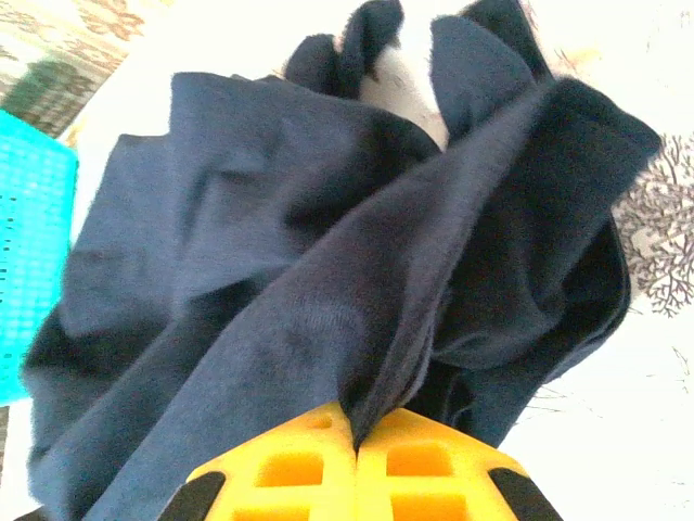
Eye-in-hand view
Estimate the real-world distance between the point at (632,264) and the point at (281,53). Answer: 23.6 cm or so.
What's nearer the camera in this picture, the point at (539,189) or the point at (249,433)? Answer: The point at (249,433), it seems.
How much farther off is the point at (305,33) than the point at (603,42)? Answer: I'd say 11.0 cm.
